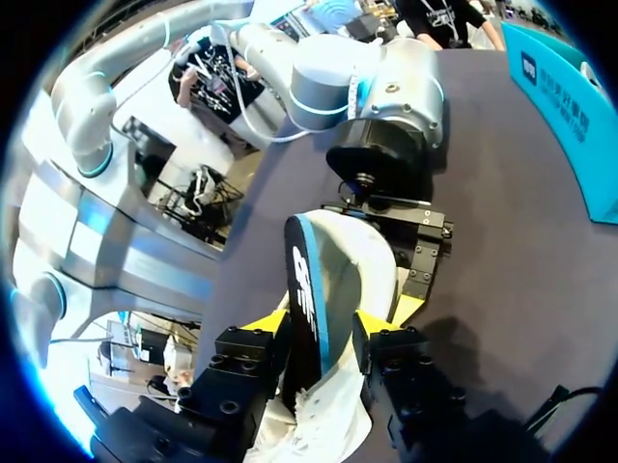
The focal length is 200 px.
- Estimate the distance between the camera and the point at x=330, y=149. Report lengths in millimetres. Answer in a sentence.
- As far as I can tell, the point at x=330, y=149 is 138mm from the camera.
- With the point at x=480, y=336 as zero, what's the depth of the point at x=209, y=157? Report lengths in millimetres. Answer in a sentence.
- Compared with the point at x=480, y=336, the point at x=209, y=157 is farther from the lens by 2416mm.
- Is the point at x=381, y=141 or the point at x=229, y=133 the nearer one? Answer in a sentence.
- Of the two, the point at x=381, y=141 and the point at x=229, y=133, the one nearest the camera is the point at x=381, y=141.
- which is deeper the point at x=426, y=230 or the point at x=256, y=205
Answer in a sentence.
- Of the pair the point at x=426, y=230 and the point at x=256, y=205, the one farther out is the point at x=256, y=205.
- Please compute the straight-line distance between the point at x=209, y=157 and the point at x=229, y=133. Report lengths in millimetres. Answer in a sentence.
- A straight line from the point at x=209, y=157 to the point at x=229, y=133 would be 478mm long.
- How far is the point at x=426, y=230 located from the point at x=330, y=149? Report lengths in millimetres. Answer in a sentence.
- The distance from the point at x=426, y=230 to the point at x=330, y=149 is 98mm.
